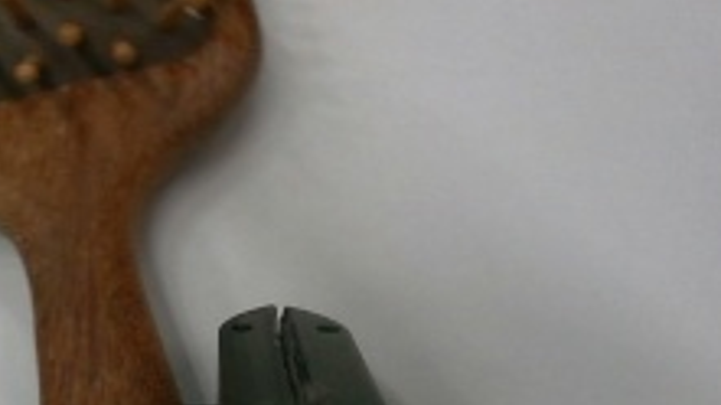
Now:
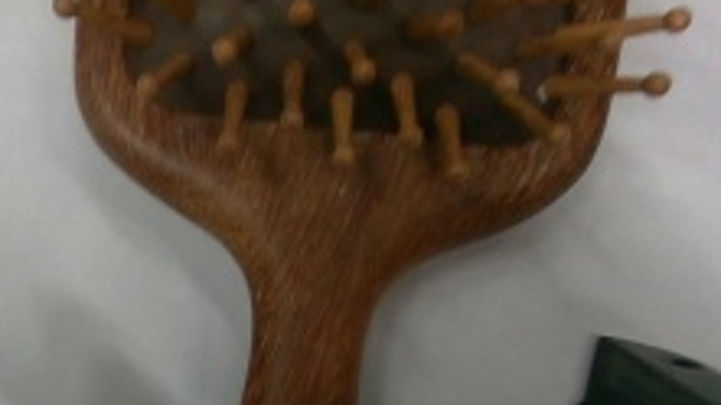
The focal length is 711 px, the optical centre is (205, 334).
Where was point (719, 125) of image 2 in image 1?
[376, 135]
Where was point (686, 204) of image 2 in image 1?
[353, 194]
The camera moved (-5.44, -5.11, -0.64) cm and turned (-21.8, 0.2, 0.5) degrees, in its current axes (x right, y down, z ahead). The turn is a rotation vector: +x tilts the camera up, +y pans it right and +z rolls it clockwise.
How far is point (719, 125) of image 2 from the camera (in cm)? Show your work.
In image 1: (376, 135)
Lens distortion: small
Corrected for the turn = (376, 135) rotated by (21.8, -0.2, -0.5) degrees = (406, -212)
Disparity in y = -212 - 125 = -337 px
Pixels from centre = -212 - 334 = -546 px
Depth = (focal length * move down - pixels from centre * move ahead) / disparity = (711 * (-5.11) - (-546) * (-0.64)) / (-337) = (-3633.21 - 349.44) / (-337) = -3982.65 / (-337) = 11.8 cm
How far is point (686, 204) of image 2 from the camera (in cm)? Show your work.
In image 1: (353, 194)
Lens distortion: small
Corrected for the turn = (353, 194) rotated by (21.8, -0.2, -0.5) degrees = (372, -128)
Disparity in y = -128 - 204 = -332 px
Pixels from centre = -128 - 334 = -462 px
Depth = (focal length * move down - pixels from centre * move ahead) / disparity = (711 * (-5.11) - (-462) * (-0.64)) / (-332) = (-3633.21 - 295.68) / (-332) = -3928.89 / (-332) = 11.8 cm
